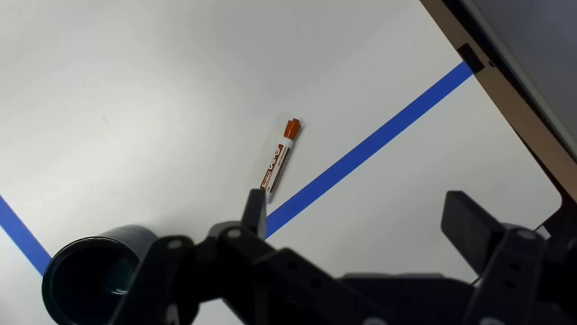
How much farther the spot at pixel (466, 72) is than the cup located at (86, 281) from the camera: 10 centimeters.
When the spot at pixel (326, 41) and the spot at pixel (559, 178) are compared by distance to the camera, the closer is the spot at pixel (326, 41).
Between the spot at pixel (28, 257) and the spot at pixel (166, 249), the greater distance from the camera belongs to the spot at pixel (28, 257).
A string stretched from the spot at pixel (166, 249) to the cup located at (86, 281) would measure 35 centimeters.
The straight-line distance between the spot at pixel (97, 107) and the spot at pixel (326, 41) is 32 centimeters.
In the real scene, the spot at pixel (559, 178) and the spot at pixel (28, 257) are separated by 169 centimeters, point to point.
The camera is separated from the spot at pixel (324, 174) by 46 centimeters.
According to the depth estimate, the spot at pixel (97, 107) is 43 centimeters from the camera.
